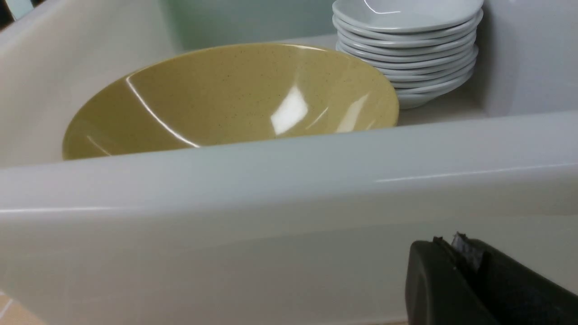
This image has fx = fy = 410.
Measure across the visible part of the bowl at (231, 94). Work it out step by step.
Physical size ≈ 21.6 cm
Edge pixels: (79, 110), (386, 78)
Size in the image = √((386 - 79)² + (110 - 78)²) = 309 px
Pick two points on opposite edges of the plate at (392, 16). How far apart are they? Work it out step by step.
Physical size ≈ 12.0 cm
Edge pixels: (337, 16), (473, 16)
Size in the image = 473 - 337 = 136 px
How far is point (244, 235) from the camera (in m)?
0.142
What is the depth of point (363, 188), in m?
0.130
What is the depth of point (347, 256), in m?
0.155
